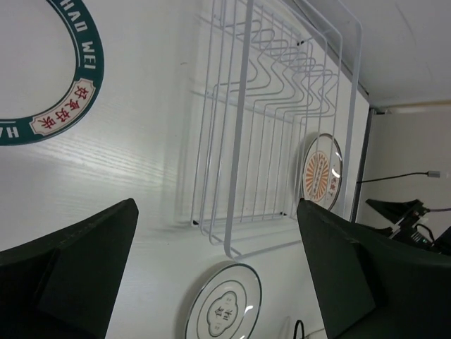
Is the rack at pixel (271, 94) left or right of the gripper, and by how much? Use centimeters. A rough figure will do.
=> 9 centimeters right
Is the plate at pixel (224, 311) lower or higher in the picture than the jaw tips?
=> lower
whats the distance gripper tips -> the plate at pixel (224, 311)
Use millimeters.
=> 407 millimeters
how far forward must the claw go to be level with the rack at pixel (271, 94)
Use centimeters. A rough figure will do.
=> 37 centimeters
